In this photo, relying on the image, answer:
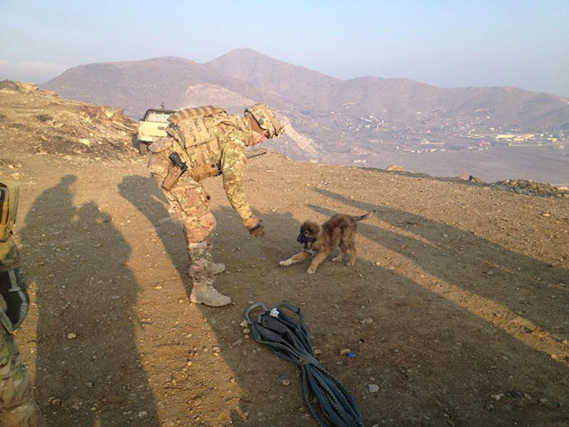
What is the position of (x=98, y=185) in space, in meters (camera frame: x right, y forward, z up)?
(-4.91, 9.80, 0.74)

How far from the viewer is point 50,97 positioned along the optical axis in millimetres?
21141

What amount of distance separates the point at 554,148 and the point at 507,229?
69.9 metres

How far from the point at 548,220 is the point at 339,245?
4862mm

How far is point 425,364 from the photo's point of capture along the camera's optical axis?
130 inches

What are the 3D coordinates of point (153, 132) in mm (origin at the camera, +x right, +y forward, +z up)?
(-5382, 15266, 3339)

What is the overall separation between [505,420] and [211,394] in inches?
86.7

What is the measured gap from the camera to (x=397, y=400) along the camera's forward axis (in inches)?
114

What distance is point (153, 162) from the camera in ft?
14.0

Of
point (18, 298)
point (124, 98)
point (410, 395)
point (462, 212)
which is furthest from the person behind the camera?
point (124, 98)

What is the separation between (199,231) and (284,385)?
74.4 inches

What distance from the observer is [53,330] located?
3752 mm

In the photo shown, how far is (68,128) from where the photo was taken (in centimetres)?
1505

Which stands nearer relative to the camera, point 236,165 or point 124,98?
point 236,165

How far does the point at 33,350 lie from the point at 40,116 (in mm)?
15265

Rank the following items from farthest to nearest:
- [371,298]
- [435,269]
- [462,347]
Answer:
1. [435,269]
2. [371,298]
3. [462,347]

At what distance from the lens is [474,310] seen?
13.8ft

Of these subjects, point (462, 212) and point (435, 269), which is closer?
point (435, 269)

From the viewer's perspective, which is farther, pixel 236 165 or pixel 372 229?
pixel 372 229

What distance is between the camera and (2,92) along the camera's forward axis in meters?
19.8

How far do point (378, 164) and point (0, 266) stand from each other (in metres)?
53.8

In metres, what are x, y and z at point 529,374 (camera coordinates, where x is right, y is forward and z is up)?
(2.09, 3.18, -1.37)

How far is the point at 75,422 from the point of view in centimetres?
269
